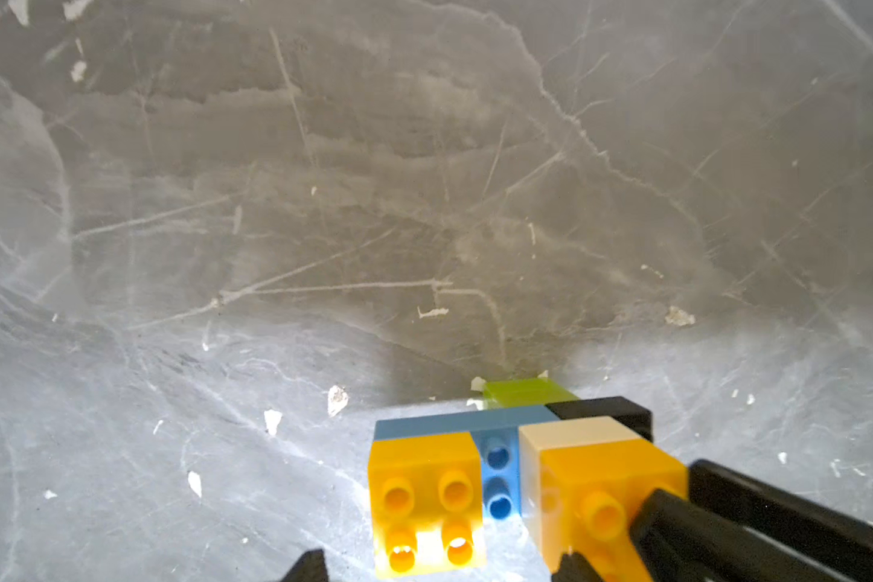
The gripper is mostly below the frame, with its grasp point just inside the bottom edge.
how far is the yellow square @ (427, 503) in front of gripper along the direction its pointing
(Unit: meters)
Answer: 0.020 meters.
